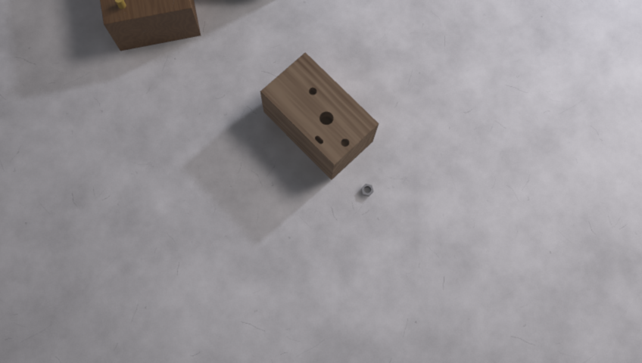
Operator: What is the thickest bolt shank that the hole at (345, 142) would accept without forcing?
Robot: around 1cm
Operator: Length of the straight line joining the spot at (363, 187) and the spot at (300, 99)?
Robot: around 13cm
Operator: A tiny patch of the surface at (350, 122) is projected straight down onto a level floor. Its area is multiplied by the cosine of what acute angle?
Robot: around 0 degrees
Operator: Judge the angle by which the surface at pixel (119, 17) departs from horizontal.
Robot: around 2 degrees
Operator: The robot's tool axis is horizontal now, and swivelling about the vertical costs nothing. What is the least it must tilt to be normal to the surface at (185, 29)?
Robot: around 0 degrees
